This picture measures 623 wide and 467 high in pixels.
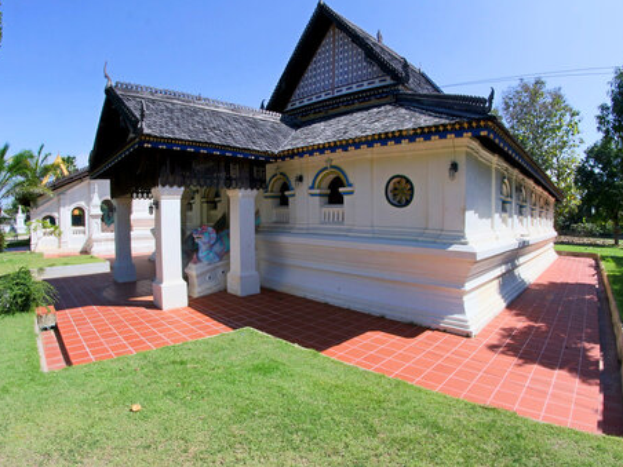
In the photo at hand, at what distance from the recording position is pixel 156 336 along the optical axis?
23.9 feet

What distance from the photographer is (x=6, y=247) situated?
1056 inches

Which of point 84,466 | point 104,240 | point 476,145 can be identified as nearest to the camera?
point 84,466

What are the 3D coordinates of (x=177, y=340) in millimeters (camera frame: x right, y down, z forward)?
(-2444, 1955, 7027)

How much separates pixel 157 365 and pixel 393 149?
20.2 ft

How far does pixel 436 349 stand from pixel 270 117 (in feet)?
28.6

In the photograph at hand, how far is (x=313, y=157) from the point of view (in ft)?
33.1

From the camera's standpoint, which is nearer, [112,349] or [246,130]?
[112,349]

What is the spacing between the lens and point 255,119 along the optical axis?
1186 cm

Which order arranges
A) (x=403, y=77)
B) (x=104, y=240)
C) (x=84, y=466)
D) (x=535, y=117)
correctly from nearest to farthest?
1. (x=84, y=466)
2. (x=403, y=77)
3. (x=104, y=240)
4. (x=535, y=117)

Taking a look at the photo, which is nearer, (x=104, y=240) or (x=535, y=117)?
(x=104, y=240)

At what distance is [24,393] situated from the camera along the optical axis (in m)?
4.52

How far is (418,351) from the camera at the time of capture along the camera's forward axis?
6.56 meters

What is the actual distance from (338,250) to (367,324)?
2092 millimetres

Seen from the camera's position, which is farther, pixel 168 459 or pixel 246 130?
pixel 246 130

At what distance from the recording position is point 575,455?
338 cm

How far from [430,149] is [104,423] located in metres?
7.08

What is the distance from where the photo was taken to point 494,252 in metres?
8.28

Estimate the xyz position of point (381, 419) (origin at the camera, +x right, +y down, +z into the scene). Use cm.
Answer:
(72, 193, 400)

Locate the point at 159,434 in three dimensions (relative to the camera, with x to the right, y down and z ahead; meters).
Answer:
(-1.47, 1.94, 3.70)

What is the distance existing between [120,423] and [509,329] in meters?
7.30

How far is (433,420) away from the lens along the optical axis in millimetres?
3974

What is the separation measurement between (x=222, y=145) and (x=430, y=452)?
299 inches
